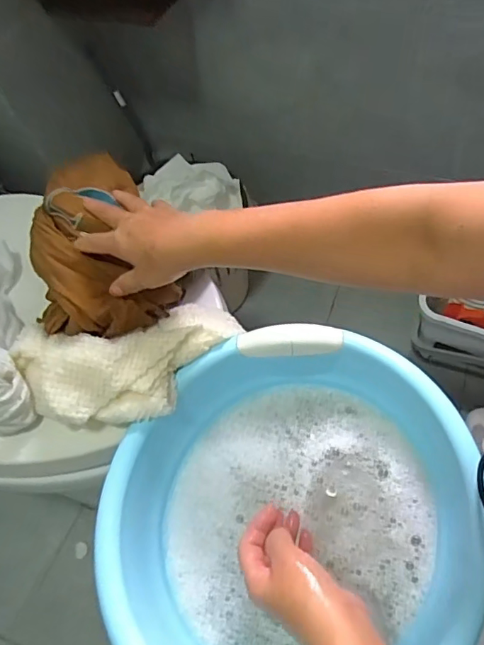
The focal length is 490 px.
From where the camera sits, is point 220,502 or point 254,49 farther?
point 254,49

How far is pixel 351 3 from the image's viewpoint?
2.384 feet

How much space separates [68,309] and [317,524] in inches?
13.14

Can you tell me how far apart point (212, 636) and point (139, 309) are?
318 millimetres

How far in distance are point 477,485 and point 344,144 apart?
2.743ft

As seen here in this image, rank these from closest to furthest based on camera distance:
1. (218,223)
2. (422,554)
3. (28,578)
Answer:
(218,223), (422,554), (28,578)

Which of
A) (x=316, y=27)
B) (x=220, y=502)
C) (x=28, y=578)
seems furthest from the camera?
(x=28, y=578)

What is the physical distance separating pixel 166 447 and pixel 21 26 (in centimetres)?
72.2

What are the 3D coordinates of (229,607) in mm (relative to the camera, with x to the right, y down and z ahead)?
(-6, 267, 498)

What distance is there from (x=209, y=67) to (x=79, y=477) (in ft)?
2.472

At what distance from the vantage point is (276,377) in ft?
1.913

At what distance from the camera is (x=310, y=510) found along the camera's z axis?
1.741 feet

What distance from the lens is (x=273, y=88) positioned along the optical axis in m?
0.947

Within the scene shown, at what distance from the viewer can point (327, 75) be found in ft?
2.909

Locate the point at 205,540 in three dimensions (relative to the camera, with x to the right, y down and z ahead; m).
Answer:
(-0.031, 0.219, 0.532)

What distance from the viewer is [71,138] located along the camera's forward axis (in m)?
0.977

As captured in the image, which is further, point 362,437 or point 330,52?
point 330,52

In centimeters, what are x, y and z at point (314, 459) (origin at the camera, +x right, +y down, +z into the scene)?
(8.5, 14.8, 55.1)

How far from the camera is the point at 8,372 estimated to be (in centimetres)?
51.2

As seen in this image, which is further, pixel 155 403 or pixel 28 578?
pixel 28 578

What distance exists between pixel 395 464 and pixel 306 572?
0.188 meters

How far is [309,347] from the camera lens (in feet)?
1.729

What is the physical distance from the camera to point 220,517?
1.775ft
